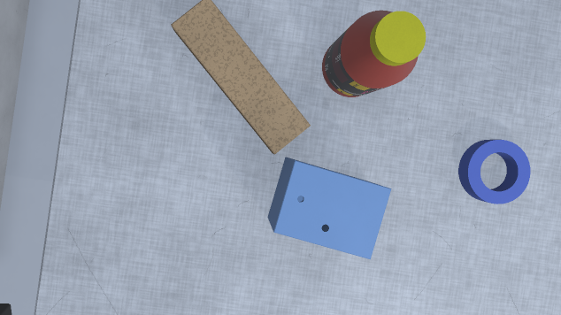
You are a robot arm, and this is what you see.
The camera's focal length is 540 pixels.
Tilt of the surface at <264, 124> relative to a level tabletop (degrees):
0 degrees
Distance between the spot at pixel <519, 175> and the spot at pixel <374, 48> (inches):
8.0 inches
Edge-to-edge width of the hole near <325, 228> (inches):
0.2 inches
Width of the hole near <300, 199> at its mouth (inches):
0.2 inches
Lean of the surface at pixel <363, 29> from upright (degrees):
24 degrees
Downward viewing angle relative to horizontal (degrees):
85 degrees
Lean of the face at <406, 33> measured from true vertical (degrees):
90 degrees
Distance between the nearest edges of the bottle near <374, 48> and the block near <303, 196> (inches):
2.4 inches
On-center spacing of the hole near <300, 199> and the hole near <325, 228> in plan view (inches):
1.1 inches
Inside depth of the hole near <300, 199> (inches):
0.2 inches
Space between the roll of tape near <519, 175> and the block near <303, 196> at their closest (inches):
3.1 inches
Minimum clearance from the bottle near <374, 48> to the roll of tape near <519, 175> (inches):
3.7 inches
